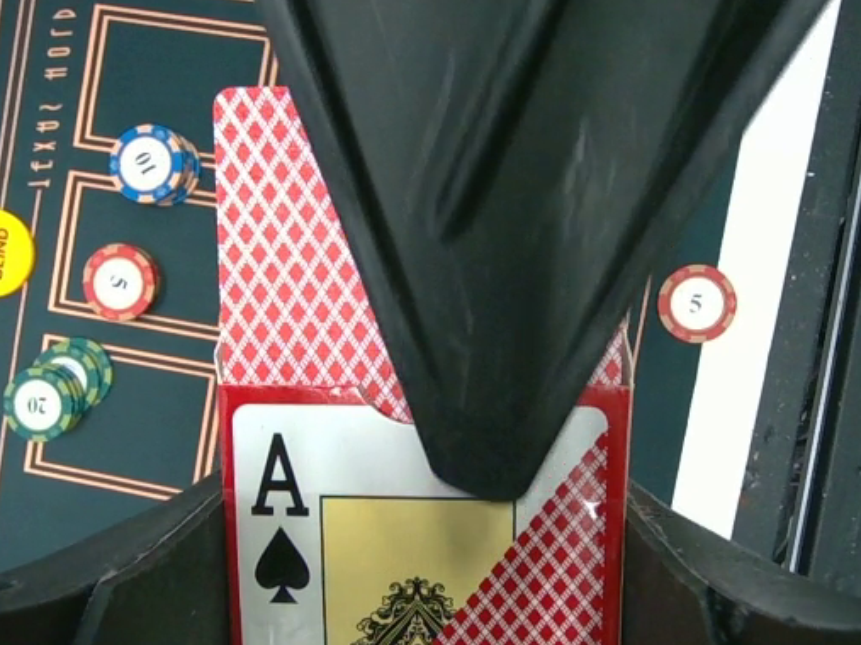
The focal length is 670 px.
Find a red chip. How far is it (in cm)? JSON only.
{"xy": [119, 274], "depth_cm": 35.2}
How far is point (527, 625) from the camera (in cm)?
10.6
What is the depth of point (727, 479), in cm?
34.5
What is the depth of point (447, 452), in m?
0.085
